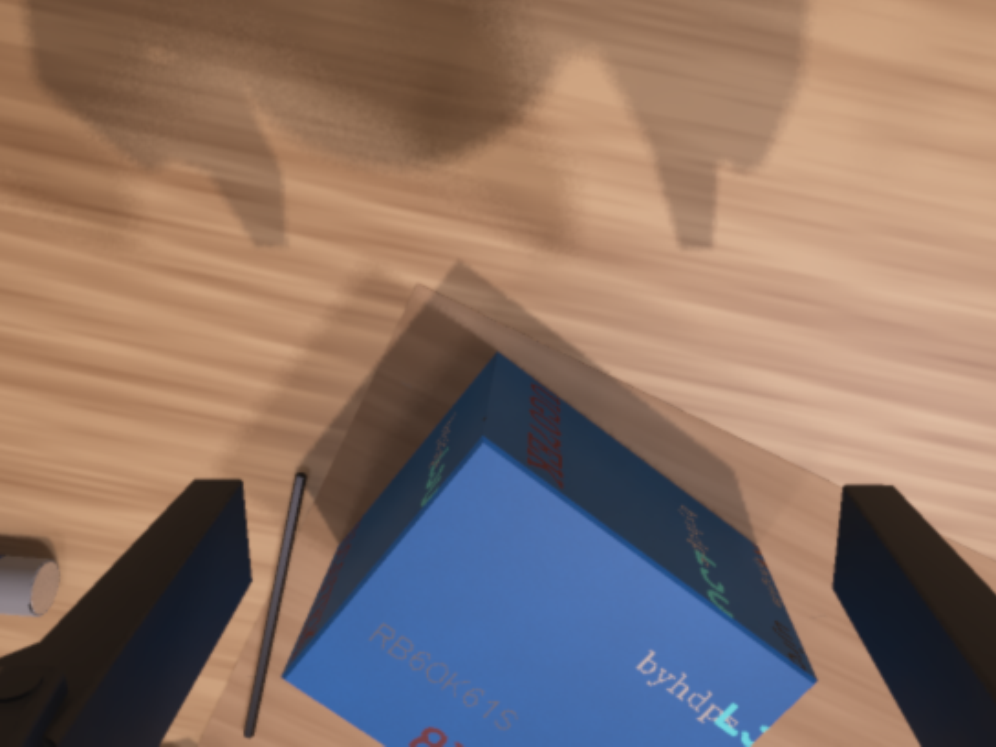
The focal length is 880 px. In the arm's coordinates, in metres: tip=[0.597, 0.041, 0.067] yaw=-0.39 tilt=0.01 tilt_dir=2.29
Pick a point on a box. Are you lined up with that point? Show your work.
Box: pixel (544, 595)
Where the gripper would land: (542, 359)
Error right in the image ≈ 0.001 m
Error up in the image ≈ -0.031 m
Image right, in the arm's axes = (cos(yaw), sin(yaw)) = (cos(-0.39), sin(-0.39)) = (0.925, -0.380)
Image up, in the arm's axes = (-sin(yaw), cos(yaw)) = (0.380, 0.925)
Move = error right · image right + error up · image up = 0.001 · (0.925, -0.380) + (-0.031) · (0.380, 0.925) = (-0.011, -0.029) m
New position = tip + move = (0.597, 0.041) + (-0.011, -0.029) = (0.586, 0.012) m
Length of the move = √((-0.011)² + (-0.029)²) = 0.031 m
Lined up (within 0.02 m)? 0.031 ≥ 0.02, so no
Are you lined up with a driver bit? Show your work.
Driver bit: pixel (275, 603)
Where the gripper would land: (542, 359)
Error right in the image ≈ -0.070 m
Error up in the image ≈ -0.067 m
Image right, in the arm's axes = (cos(yaw), sin(yaw)) = (cos(-0.39), sin(-0.39)) = (0.925, -0.380)
Image up, in the arm's axes = (-sin(yaw), cos(yaw)) = (0.380, 0.925)
Move = error right · image right + error up · image up = -0.070 · (0.925, -0.380) + (-0.067) · (0.380, 0.925) = (-0.090, -0.035) m
New position = tip + move = (0.597, 0.041) + (-0.090, -0.035) = (0.507, 0.006) m
Length of the move = √((-0.090)² + (-0.035)²) = 0.097 m
Lined up (within 0.02 m)? 0.097 ≥ 0.02, so no
